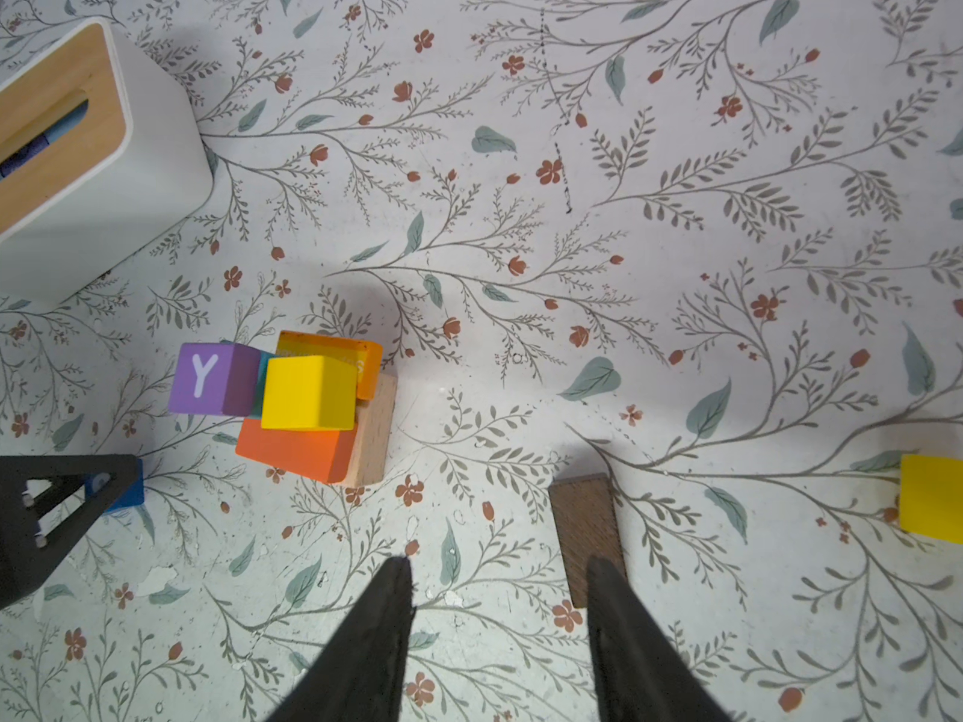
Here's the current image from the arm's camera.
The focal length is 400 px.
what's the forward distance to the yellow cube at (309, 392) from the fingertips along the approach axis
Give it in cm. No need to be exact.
about 9 cm

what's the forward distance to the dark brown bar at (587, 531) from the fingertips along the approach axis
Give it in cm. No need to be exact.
about 8 cm

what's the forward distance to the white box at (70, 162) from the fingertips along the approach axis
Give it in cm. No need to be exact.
about 23 cm

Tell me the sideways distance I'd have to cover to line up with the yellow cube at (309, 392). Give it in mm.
left 82 mm

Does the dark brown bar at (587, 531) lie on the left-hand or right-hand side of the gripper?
right

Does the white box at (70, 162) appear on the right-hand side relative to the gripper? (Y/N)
N

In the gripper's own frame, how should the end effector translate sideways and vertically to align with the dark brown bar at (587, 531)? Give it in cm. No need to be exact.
right 4 cm, down 7 cm

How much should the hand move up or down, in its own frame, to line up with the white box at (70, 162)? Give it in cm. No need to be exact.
up 7 cm

